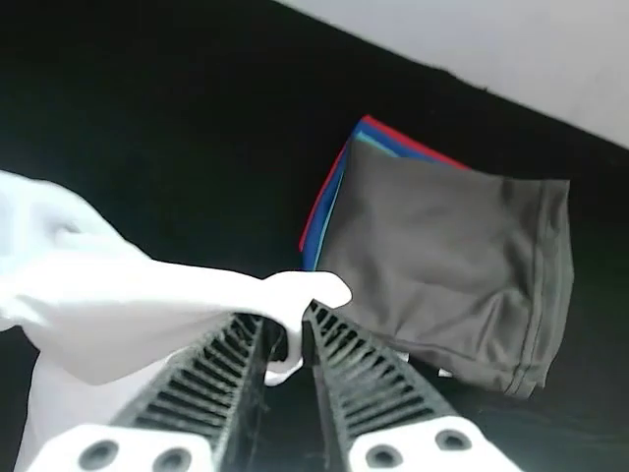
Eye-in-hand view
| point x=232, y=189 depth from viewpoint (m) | 0.374 |
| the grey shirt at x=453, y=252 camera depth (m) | 0.313 |
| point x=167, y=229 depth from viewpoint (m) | 0.348 |
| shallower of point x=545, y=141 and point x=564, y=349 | point x=564, y=349 |
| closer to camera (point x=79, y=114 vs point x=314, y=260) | point x=314, y=260 |
